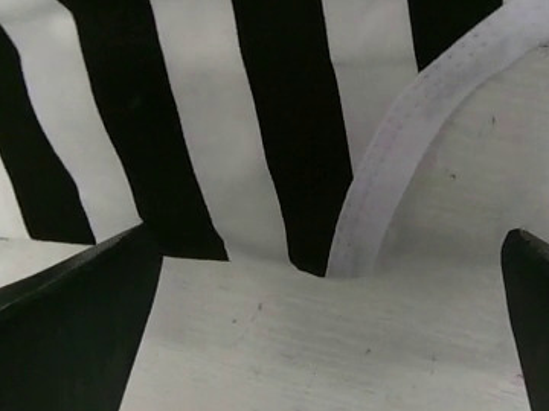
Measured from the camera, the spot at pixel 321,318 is 17.6 cm away.
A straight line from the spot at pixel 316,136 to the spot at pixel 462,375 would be 8.6 cm long.
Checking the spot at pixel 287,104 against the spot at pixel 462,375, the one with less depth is the spot at pixel 287,104.
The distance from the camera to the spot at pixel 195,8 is 14.0 cm.
